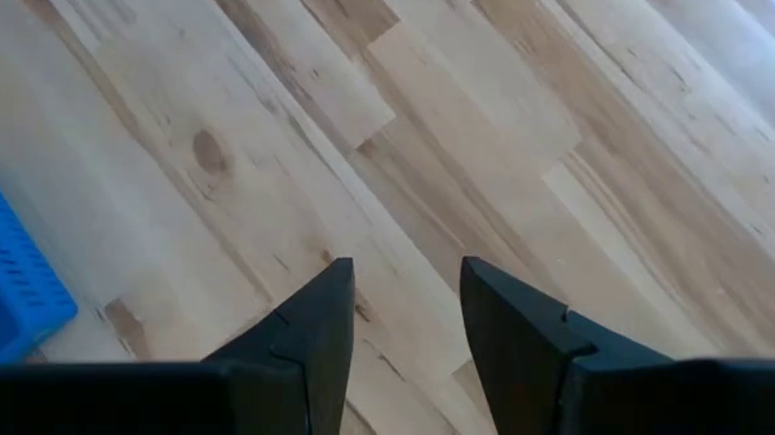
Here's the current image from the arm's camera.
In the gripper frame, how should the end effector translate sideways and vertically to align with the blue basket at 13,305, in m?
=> 0.19 m left; 0.06 m down
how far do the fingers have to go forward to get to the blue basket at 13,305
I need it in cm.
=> 8 cm
